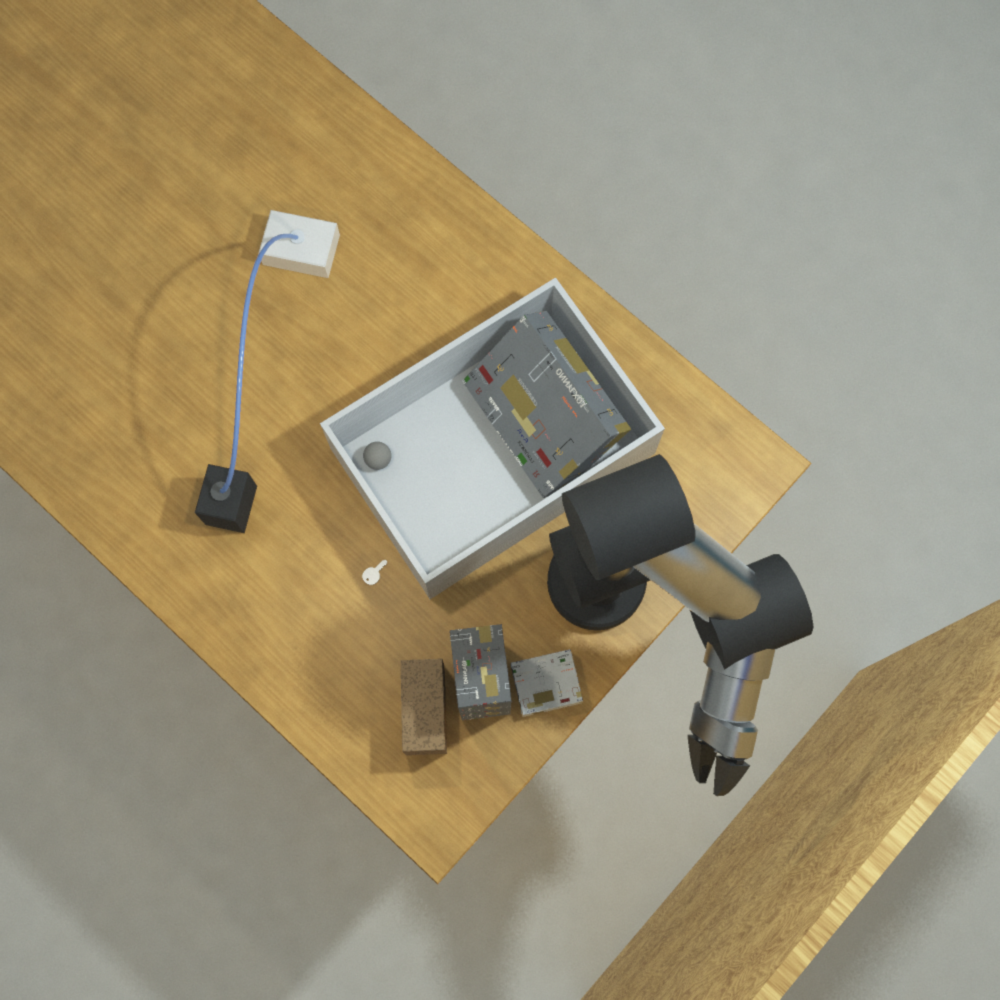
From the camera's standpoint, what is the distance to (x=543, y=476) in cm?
190.8

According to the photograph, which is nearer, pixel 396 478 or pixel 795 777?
pixel 396 478

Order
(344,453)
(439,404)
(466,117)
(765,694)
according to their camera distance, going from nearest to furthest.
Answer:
1. (344,453)
2. (439,404)
3. (765,694)
4. (466,117)

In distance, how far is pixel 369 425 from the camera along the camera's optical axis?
1.959 m

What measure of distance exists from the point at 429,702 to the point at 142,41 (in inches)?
44.03

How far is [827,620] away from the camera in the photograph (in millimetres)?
2650

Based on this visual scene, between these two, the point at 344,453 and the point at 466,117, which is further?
the point at 466,117

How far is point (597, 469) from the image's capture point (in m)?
1.842

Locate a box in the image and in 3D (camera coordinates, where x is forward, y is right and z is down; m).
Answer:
(545,403), at (1.879, 0.061, -0.130)

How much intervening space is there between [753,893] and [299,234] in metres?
1.103

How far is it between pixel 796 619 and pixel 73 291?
115.0cm

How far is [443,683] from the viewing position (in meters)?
1.830

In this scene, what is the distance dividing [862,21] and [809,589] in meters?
1.245

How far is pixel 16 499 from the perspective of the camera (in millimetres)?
2710

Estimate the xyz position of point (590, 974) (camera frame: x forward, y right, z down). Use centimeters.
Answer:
(249.2, 16.2, 85.1)

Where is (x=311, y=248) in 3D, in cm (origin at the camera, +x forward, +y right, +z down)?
(200.3, -27.2, -36.2)

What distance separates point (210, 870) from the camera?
253.7 cm

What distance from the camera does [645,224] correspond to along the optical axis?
2853 mm
